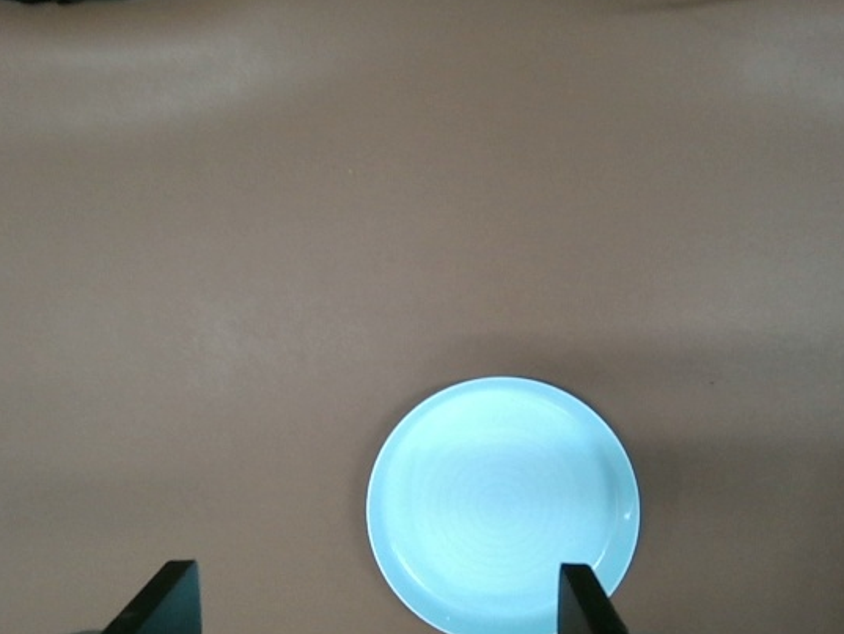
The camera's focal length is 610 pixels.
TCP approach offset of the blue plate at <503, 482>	263 millimetres
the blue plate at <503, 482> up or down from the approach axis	Down
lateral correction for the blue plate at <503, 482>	Right
